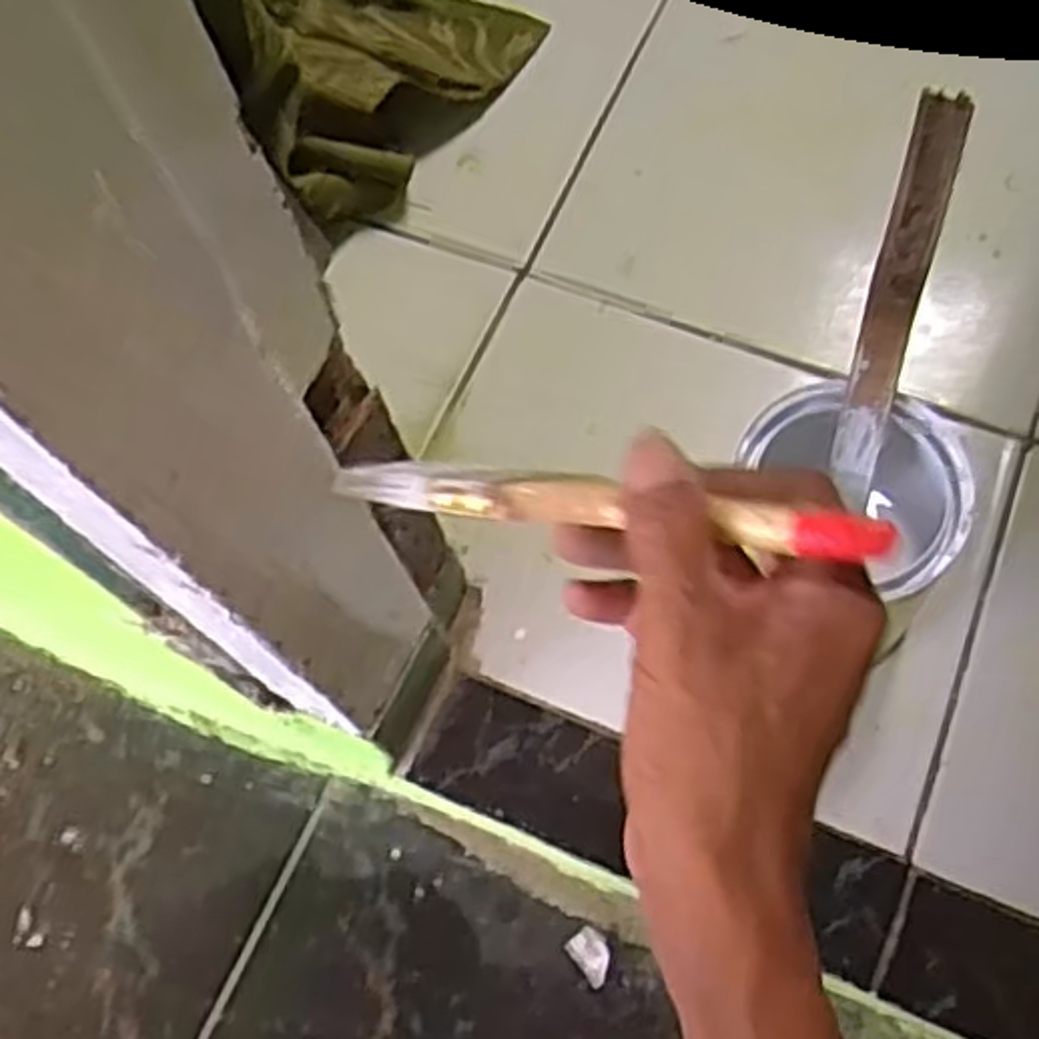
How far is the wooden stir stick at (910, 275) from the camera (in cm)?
49.2
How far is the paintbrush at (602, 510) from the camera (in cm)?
32.9
